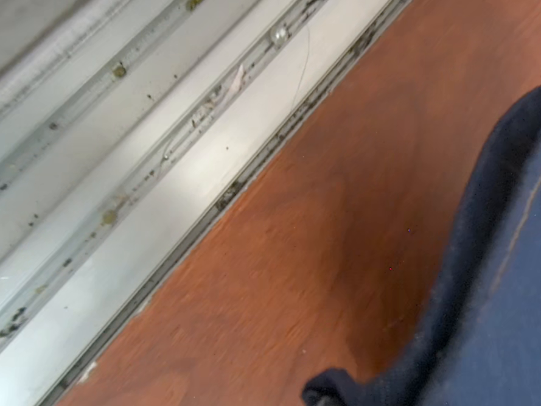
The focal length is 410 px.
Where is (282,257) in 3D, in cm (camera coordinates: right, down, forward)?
(0.6, 2.1, 16.9)

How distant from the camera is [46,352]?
0.566ft

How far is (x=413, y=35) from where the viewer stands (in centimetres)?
18.1

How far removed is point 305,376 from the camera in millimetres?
170

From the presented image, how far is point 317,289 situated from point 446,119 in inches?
3.79

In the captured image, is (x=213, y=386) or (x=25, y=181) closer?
(x=213, y=386)

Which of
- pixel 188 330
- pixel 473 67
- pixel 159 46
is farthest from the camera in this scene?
pixel 159 46

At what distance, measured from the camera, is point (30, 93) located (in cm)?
20.2

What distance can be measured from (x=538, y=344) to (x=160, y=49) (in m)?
0.23

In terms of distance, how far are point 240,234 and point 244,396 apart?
59 mm

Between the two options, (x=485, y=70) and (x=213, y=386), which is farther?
(x=485, y=70)

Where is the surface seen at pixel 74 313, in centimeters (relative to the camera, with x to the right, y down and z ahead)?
(-6.9, 3.9, 17.4)

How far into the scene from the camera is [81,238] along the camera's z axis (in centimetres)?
17.9

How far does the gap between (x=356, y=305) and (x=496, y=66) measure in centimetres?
13.2

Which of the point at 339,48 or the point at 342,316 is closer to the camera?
the point at 342,316

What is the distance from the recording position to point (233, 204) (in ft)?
0.55

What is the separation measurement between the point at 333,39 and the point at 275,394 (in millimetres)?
148

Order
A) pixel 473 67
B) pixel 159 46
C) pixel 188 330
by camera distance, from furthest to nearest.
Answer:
pixel 159 46 → pixel 473 67 → pixel 188 330

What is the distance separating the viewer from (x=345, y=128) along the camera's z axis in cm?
17.5

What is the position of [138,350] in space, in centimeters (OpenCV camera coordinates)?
(-4.4, 4.9, 16.1)

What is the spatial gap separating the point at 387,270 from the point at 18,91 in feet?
0.55

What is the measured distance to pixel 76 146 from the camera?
0.20 meters

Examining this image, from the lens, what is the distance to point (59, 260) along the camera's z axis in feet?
0.58
